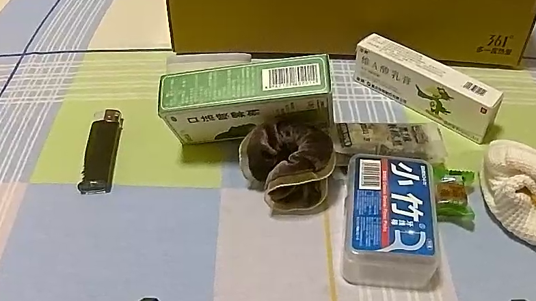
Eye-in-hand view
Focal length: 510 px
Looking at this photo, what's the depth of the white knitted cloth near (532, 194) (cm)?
31.4 cm
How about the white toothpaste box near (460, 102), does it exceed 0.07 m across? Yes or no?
No
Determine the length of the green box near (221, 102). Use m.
0.112 m
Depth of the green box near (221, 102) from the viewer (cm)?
31.3 cm
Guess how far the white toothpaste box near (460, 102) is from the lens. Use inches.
15.1 in
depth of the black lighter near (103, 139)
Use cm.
35.0 cm
